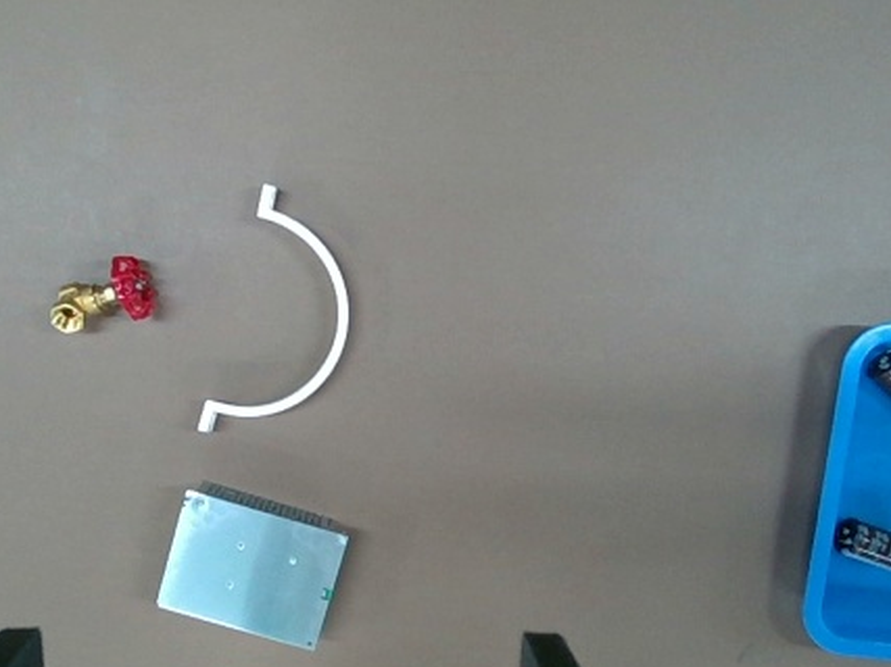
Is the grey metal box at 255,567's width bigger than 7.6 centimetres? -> yes
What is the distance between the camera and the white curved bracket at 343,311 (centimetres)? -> 62.8 centimetres
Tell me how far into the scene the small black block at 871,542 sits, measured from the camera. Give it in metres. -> 0.616 metres
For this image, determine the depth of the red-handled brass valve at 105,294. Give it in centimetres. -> 62.0 centimetres
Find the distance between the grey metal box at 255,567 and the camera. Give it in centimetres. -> 63.0 centimetres
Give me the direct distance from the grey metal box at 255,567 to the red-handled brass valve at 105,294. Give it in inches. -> 9.5 inches
